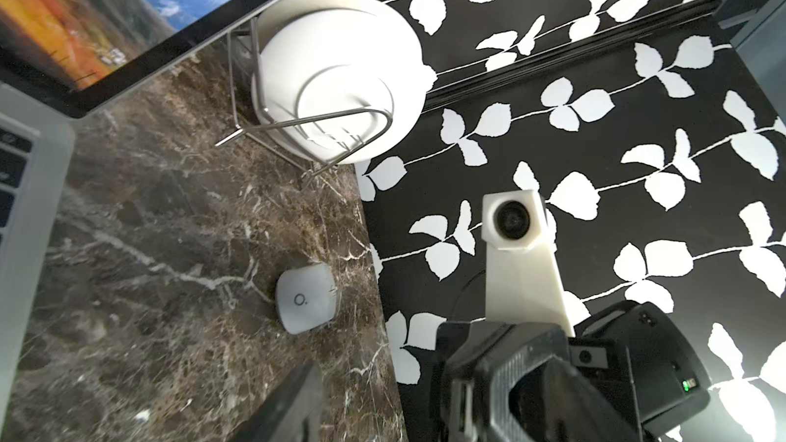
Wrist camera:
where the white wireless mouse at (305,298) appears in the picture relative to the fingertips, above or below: above
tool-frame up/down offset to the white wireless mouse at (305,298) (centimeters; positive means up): -16
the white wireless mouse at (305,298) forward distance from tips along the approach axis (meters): 0.19
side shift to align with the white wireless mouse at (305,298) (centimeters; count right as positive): -13
